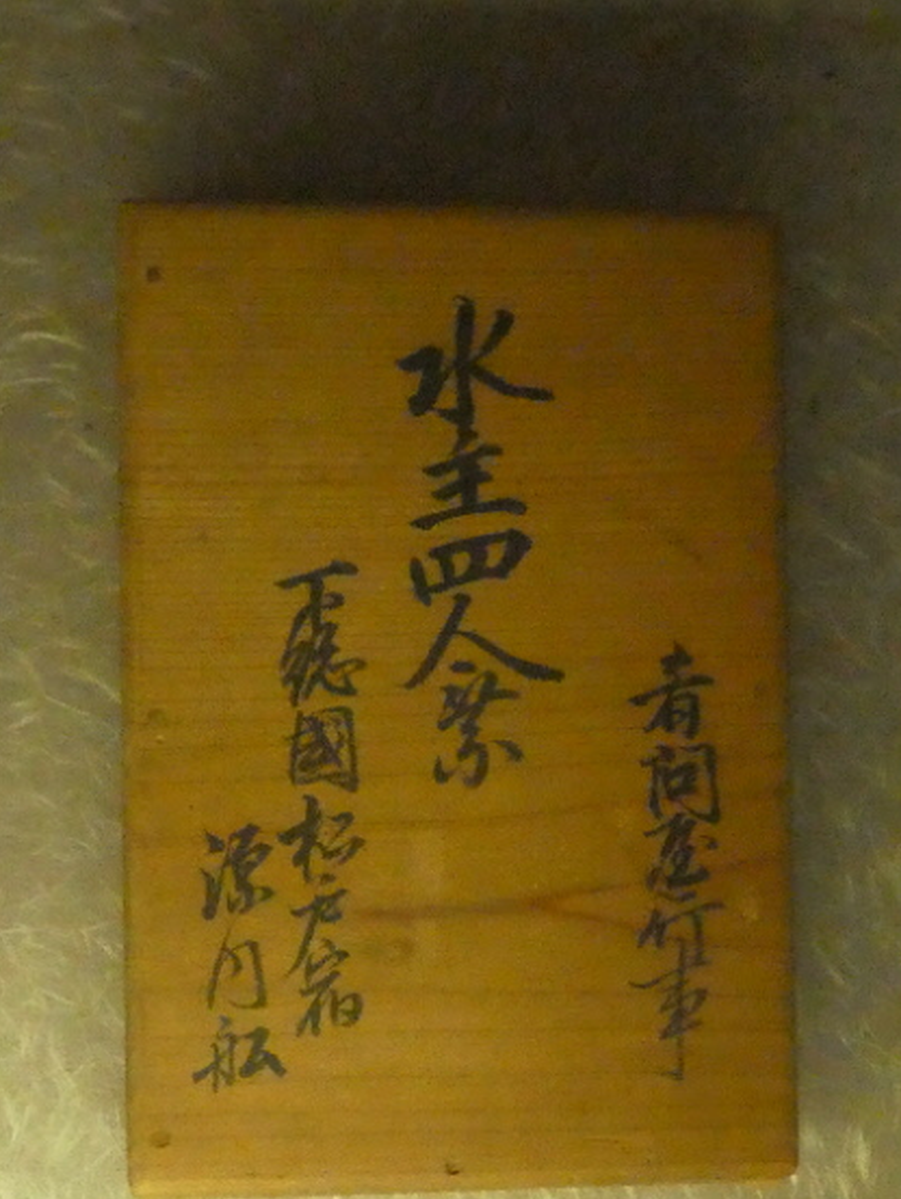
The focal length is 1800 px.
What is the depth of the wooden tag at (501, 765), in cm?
42.8
